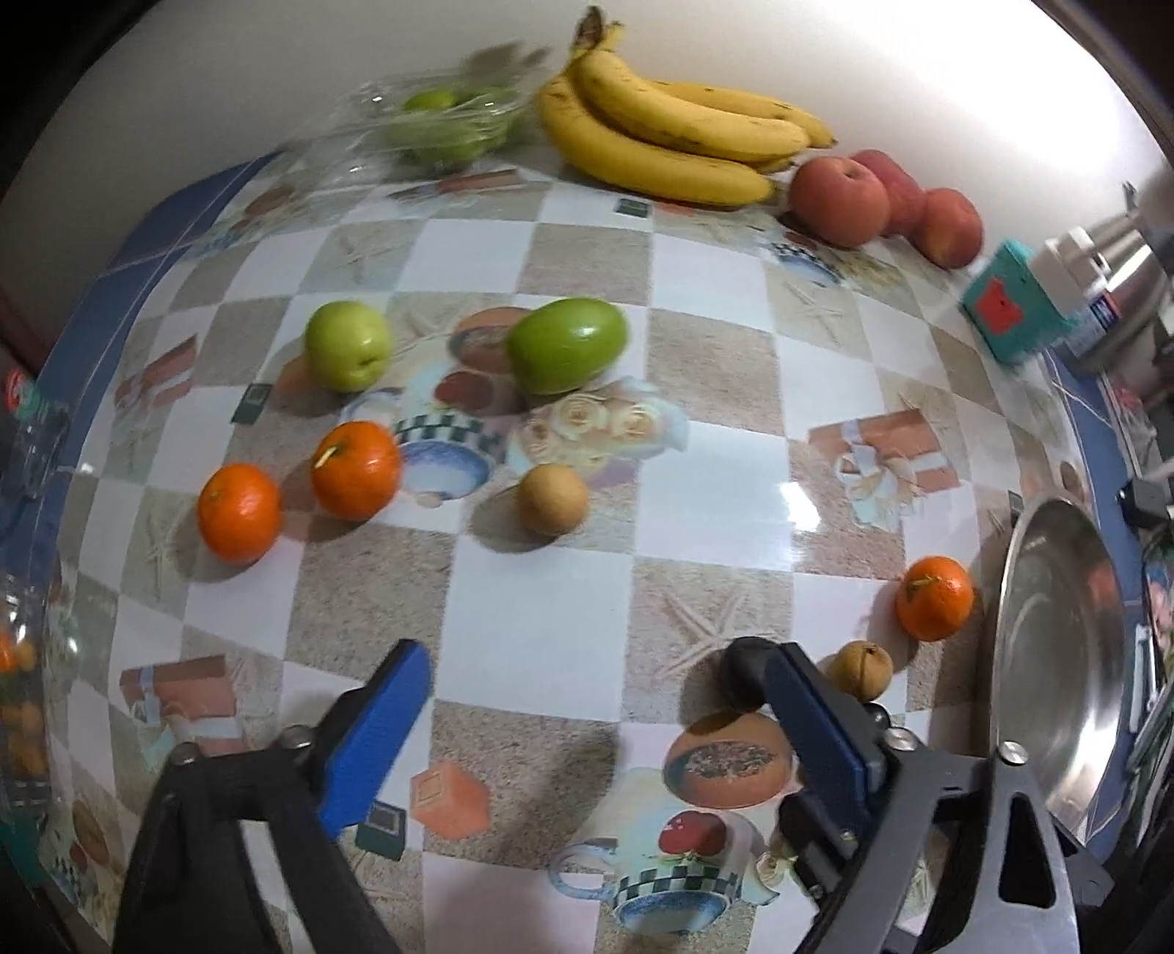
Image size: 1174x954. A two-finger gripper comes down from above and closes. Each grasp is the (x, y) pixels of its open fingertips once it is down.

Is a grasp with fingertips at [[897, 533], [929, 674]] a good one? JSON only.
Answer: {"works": true}

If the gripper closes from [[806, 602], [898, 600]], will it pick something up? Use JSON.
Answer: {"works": false, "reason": "finger_hits_object"}

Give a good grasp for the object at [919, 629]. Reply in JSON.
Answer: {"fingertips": [[911, 534], [923, 675]]}

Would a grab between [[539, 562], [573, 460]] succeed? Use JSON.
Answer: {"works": true}

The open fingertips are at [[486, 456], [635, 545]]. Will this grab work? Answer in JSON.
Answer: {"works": true}

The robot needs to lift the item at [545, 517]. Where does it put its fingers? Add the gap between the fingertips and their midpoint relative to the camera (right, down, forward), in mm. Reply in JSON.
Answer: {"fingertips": [[489, 509], [619, 506]], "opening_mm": 47, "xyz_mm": [-15, -3, 163]}

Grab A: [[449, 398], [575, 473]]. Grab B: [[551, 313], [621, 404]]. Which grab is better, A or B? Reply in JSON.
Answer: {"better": "B", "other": "misses"}

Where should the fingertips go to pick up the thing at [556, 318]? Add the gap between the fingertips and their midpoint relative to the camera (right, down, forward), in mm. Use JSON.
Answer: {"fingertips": [[485, 390], [645, 330]], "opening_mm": 76, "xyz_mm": [-11, -67, 180]}

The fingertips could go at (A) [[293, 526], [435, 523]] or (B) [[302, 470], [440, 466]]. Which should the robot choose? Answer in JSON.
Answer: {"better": "B", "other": "slips"}

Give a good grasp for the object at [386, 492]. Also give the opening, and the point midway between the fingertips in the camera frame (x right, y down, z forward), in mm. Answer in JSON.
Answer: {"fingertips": [[316, 536], [418, 424]], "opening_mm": 60, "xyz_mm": [-88, -14, 157]}

